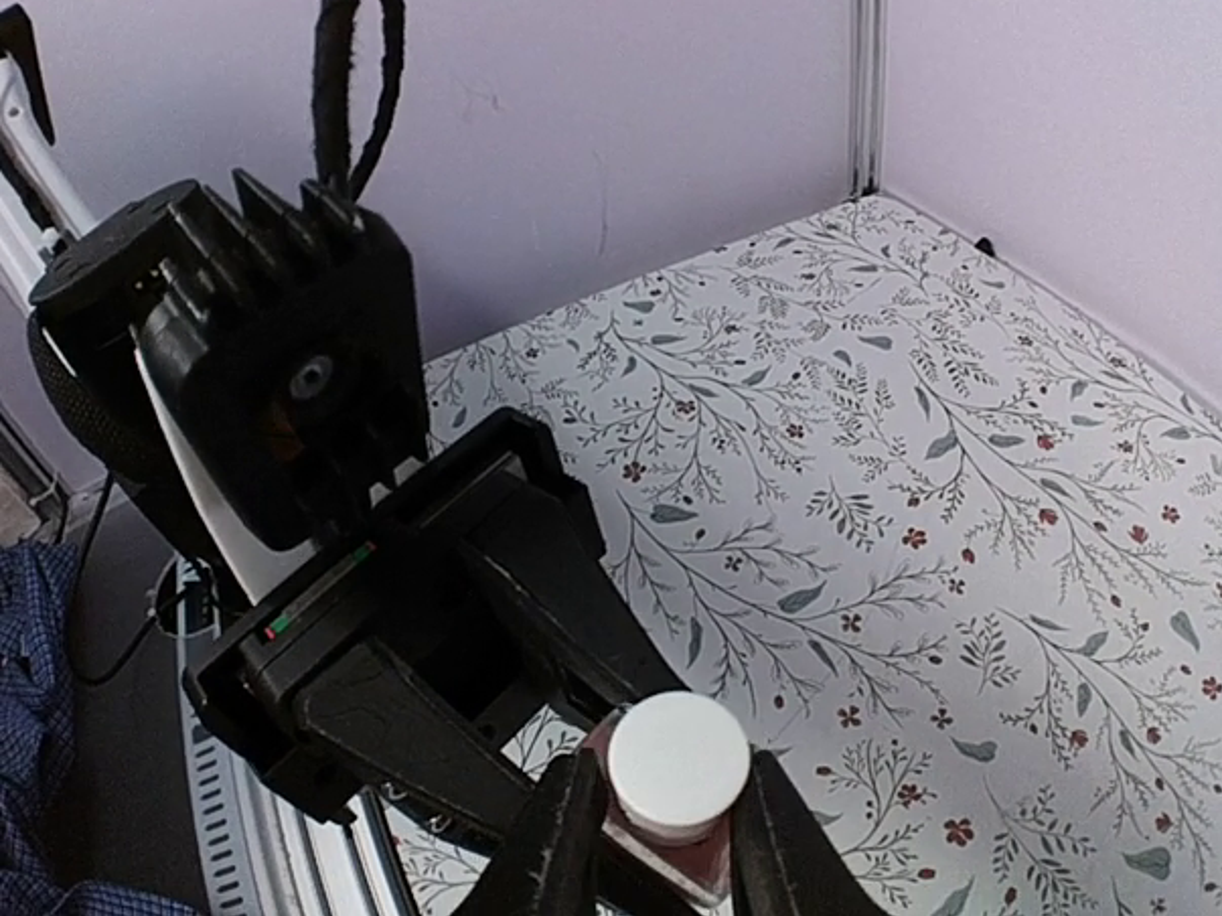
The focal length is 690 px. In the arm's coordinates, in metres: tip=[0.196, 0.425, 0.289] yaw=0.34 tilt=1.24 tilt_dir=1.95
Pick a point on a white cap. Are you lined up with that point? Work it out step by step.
White cap: pixel (677, 750)
Spot straight below the gripper: (660, 781)
Offset right in the picture ≈ 0.005 m
Offset up in the picture ≈ -0.006 m, ignoring height (the point only appears above the landing spot because of the viewpoint)
Picture right, in the arm's axes = (cos(yaw), sin(yaw)) = (cos(0.34), sin(0.34)) = (0.943, 0.333)
Picture up, in the arm's axes = (-sin(yaw), cos(yaw)) = (-0.333, 0.943)
Move = offset right × picture right + offset up × picture up = 0.005 × (0.943, 0.333) + (-0.006) × (-0.333, 0.943) = (0.007, -0.004) m
New position = tip + move = (0.196, 0.425) + (0.007, -0.004) = (0.203, 0.421) m
Length of the move = √(0.007² + (-0.004)²) = 0.008 m
Lined up (within 0.02 m)? 0.008 < 0.02, so yes
